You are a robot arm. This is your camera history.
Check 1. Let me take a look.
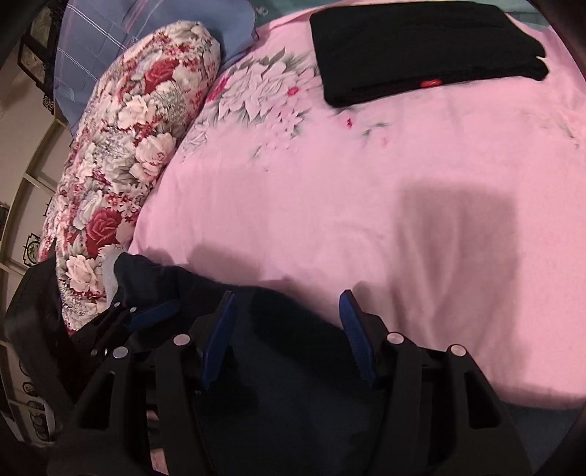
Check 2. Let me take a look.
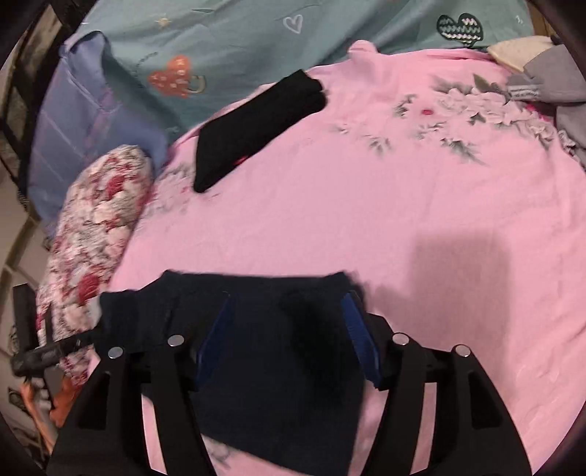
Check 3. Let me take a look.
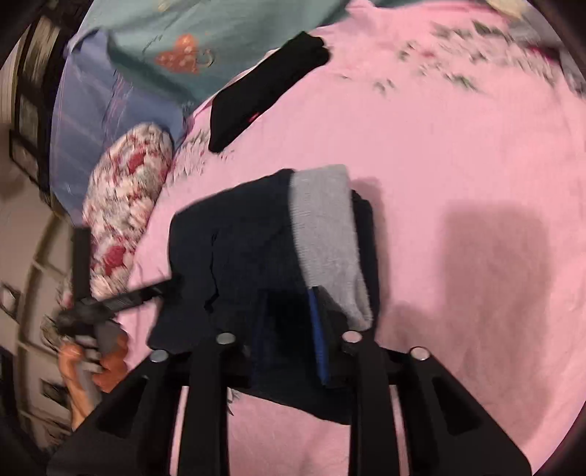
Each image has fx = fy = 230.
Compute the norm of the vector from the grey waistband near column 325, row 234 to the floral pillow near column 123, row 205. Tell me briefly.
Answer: I'd say 57.5 centimeters.
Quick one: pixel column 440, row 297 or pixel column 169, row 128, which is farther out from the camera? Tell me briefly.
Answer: It's pixel column 169, row 128.
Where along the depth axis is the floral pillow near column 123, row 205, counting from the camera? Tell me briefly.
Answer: Depth: 47.1 centimeters.
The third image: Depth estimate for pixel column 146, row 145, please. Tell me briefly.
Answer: Looks like 51.7 centimeters.
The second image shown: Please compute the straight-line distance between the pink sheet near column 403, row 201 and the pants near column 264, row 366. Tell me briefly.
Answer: approx 19.5 centimeters
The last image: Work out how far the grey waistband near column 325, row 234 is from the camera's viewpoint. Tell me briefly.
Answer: Roughly 13.6 centimeters from the viewpoint.
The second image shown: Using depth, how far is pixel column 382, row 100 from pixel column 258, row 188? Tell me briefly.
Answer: About 24.4 centimeters apart.
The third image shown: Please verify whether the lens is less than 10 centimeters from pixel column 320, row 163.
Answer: Nope
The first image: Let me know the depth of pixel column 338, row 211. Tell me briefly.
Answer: Close to 15.9 centimeters.
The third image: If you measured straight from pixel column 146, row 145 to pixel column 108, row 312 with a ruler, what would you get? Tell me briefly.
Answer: It comes to 55.2 centimeters.
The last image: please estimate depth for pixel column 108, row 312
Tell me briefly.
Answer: 15.8 centimeters.
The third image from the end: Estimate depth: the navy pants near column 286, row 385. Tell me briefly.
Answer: Roughly 11.9 centimeters.
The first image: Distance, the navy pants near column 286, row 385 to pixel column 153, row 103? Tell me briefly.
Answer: It's about 41.0 centimeters.
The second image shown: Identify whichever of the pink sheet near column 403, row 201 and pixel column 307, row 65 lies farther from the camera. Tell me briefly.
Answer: Pixel column 307, row 65, it's more distant.
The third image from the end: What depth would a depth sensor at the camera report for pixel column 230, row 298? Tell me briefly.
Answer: Estimated at 11.1 centimeters.
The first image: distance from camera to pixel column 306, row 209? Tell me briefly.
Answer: I'd estimate 17.2 centimeters.
